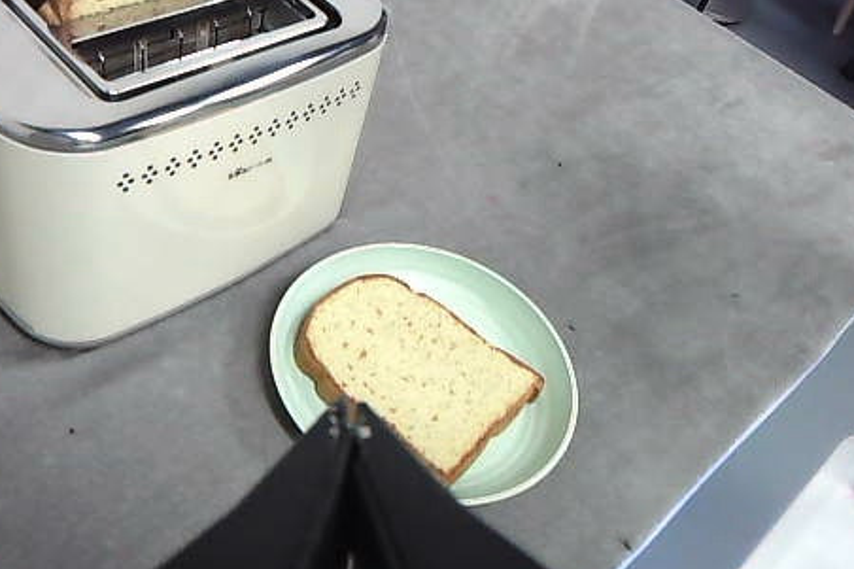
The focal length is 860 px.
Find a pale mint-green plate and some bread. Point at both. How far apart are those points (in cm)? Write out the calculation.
Pale mint-green plate: pixel (475, 293), depth ~ 60.0 cm
Bread: pixel (378, 343), depth ~ 56.2 cm
Difference across the image ~ 7.5 cm
Depth difference = 60.0 - 56.2 = 3.8 cm
Straight-line distance = sqrt(difference across the image**2 + depth difference**2) = sqrt(7.5**2 + 3.8**2) = 8.4 cm
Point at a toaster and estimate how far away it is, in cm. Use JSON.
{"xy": [131, 167], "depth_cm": 41.8}
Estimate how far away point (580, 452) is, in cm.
55.0
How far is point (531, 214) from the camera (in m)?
0.695
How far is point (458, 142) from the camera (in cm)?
74.1
